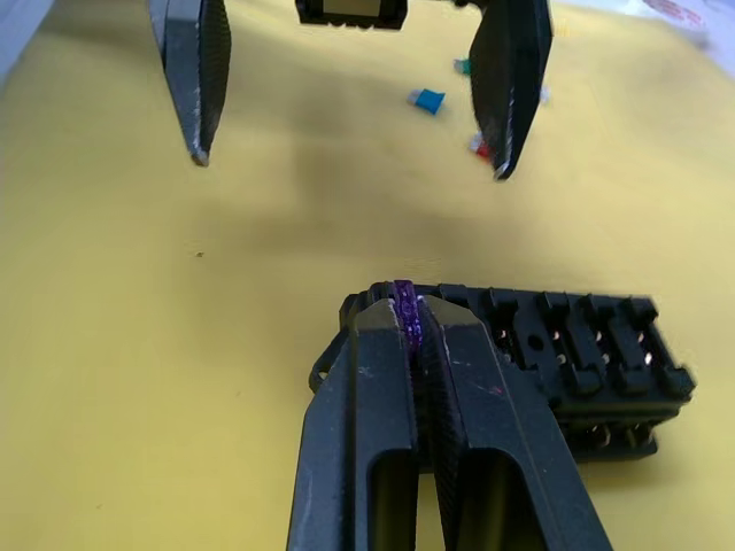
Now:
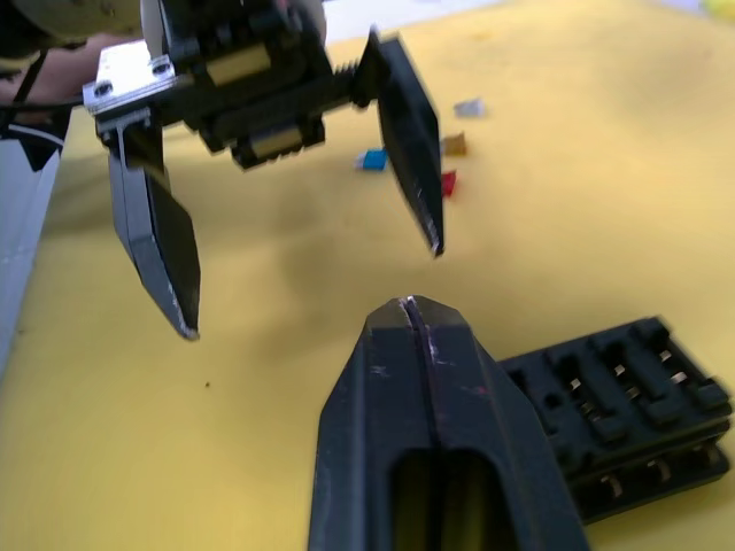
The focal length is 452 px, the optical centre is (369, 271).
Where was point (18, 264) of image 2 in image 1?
[1, 47]
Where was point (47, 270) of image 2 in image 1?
[35, 67]
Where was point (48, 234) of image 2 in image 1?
[47, 31]
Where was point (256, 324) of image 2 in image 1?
[256, 207]
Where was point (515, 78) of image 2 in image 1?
[580, 81]
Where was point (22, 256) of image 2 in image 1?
[8, 41]
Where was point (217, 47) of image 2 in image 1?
out of view
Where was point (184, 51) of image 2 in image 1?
out of view
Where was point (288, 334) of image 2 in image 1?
[288, 230]
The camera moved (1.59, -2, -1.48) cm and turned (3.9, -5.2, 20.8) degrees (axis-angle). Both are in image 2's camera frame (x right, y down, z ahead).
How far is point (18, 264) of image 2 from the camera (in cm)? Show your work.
Match in image 1: (1, 47)
Lens distortion: too large to triangulate
Estimated depth ~ 22.4 cm
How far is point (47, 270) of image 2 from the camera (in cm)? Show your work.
Match in image 1: (35, 67)
Lens distortion: too large to triangulate
Estimated depth ~ 21.8 cm
